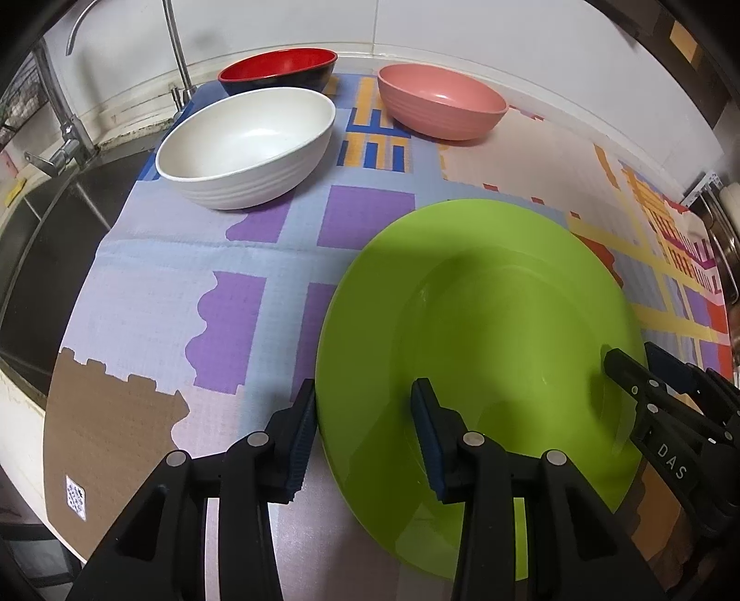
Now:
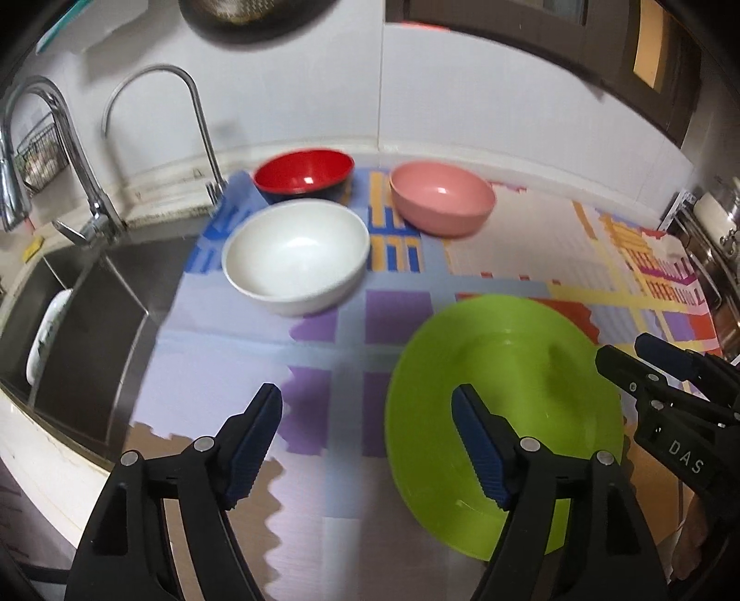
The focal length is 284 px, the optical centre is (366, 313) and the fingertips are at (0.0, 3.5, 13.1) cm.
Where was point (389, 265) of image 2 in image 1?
[366, 162]
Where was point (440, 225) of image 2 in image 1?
[436, 123]
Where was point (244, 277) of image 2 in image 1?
[181, 167]
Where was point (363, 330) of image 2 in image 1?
[318, 229]
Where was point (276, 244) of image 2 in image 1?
[229, 135]
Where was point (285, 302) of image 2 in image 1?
[214, 183]
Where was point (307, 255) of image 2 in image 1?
[261, 143]
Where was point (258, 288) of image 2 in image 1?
[192, 175]
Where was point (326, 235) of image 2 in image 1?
[289, 122]
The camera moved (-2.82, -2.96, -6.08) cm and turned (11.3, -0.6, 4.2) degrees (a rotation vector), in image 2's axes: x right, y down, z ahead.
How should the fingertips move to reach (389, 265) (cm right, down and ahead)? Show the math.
Match in image 1: (366, 162)
Lens distortion: too large to triangulate
Depth by eye ≈ 28.4 cm
Right of the camera = (x - centre x) * depth / focal length = (389 - 366) * 28.4 / 284 = 2.3 cm
Down from the camera = (y - centre y) * depth / focal length = (265 - 313) * 28.4 / 284 = -4.8 cm
From the fingertips = (right, down, depth) - fingertips = (2.3, -4.8, 28.4) - (0.0, 3.5, 13.1) = (2.3, -8.3, 15.3) cm
Between the fingers? no
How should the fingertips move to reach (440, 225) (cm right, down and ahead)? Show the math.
Match in image 1: (436, 123)
Lens distortion: too large to triangulate
Depth by eye ≈ 27.7 cm
Right of the camera ≈ 7.7 cm
Down from the camera ≈ -9.1 cm
From the fingertips = (right, down, depth) - fingertips = (7.7, -9.1, 27.7) - (0.0, 3.5, 13.1) = (7.7, -12.6, 14.6) cm
Between the fingers? no
